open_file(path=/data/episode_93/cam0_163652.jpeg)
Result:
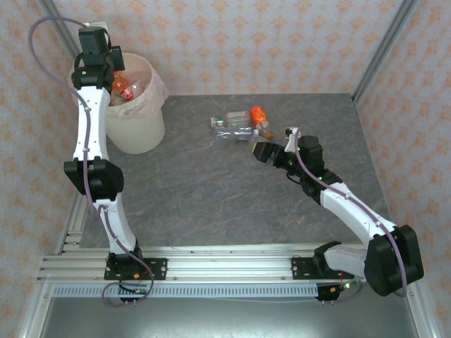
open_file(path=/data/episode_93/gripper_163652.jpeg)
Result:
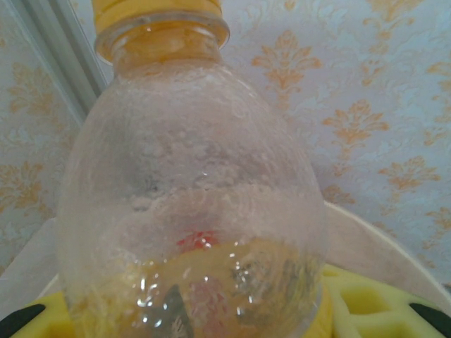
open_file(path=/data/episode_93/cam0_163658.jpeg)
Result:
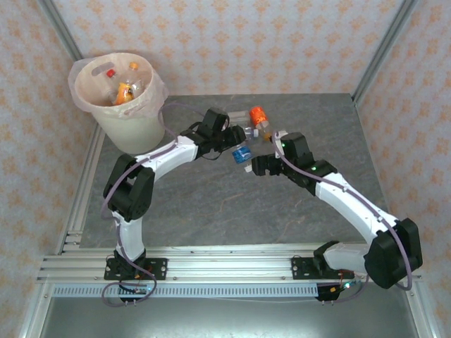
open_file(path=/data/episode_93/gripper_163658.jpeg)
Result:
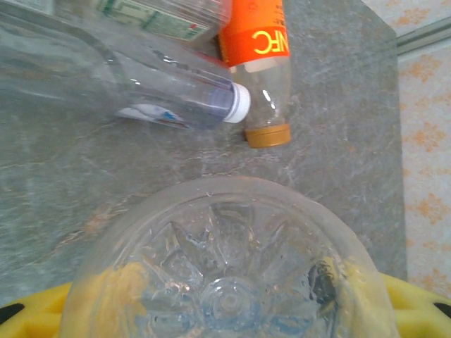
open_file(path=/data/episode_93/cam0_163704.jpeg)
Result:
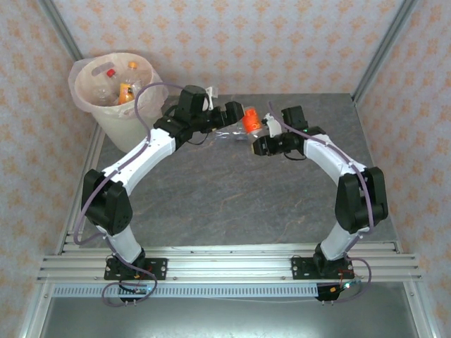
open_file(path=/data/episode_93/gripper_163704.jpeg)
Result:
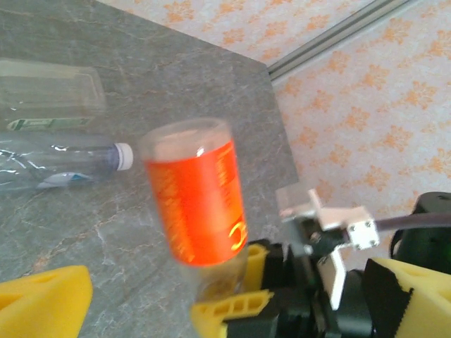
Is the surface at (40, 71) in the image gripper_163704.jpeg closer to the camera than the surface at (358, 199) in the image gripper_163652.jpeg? yes
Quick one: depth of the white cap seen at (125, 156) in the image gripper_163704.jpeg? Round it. around 32 cm
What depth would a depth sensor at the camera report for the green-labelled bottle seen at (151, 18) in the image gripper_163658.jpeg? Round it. around 18 cm
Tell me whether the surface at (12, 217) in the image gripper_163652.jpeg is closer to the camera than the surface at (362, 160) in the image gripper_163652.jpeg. yes
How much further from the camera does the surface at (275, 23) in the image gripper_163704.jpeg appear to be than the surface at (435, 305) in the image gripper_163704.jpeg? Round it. around 51 cm
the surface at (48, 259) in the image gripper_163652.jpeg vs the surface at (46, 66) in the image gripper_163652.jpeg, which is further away the surface at (46, 66) in the image gripper_163652.jpeg
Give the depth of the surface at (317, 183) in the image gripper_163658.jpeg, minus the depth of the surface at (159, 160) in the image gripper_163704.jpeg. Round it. 19 cm
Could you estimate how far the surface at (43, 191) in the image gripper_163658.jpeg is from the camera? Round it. around 17 cm
